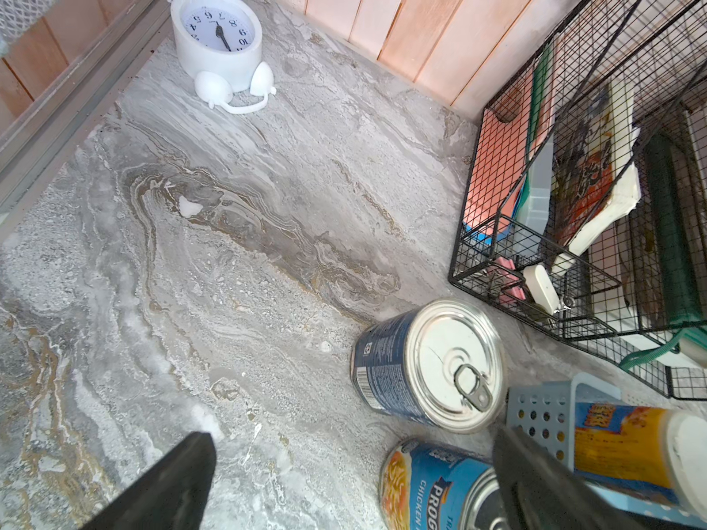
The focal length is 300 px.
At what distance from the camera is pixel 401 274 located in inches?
13.33

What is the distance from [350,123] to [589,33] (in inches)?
12.02

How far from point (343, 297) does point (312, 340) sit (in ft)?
0.169

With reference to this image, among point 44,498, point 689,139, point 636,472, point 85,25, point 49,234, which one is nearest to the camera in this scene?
point 44,498

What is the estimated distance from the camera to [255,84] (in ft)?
1.093

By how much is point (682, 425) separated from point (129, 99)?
0.530 metres

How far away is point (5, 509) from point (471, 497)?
29.6 centimetres

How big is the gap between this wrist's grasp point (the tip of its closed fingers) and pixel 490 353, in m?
0.161

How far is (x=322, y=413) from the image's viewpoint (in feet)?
0.876

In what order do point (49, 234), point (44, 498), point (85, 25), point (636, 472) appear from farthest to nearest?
point (85, 25)
point (49, 234)
point (636, 472)
point (44, 498)

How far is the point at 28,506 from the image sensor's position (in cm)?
19.0

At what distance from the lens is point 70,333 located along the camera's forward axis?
223 millimetres

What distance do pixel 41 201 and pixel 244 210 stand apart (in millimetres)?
155

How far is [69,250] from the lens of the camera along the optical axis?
0.785 feet

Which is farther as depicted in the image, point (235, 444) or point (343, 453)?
point (343, 453)

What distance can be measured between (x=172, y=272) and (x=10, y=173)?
6.29 inches

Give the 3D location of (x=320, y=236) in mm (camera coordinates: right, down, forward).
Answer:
(-35, -27, 319)

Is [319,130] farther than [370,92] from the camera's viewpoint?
No

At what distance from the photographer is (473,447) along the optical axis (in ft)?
1.007

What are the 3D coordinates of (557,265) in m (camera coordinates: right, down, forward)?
(0.256, 0.001, 0.373)

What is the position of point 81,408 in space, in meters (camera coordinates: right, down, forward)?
(-0.197, 0.097, 0.213)

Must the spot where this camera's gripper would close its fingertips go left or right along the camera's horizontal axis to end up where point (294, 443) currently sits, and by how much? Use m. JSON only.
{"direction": "left", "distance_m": 0.051}

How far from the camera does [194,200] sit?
0.934 feet

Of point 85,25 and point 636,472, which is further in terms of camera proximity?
point 85,25

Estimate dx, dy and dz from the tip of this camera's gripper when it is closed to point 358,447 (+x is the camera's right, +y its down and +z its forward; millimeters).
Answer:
(4, 104, 175)

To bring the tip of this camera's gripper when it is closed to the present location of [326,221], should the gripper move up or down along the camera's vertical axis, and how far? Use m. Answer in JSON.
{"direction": "up", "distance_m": 0.097}

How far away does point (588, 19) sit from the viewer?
354mm
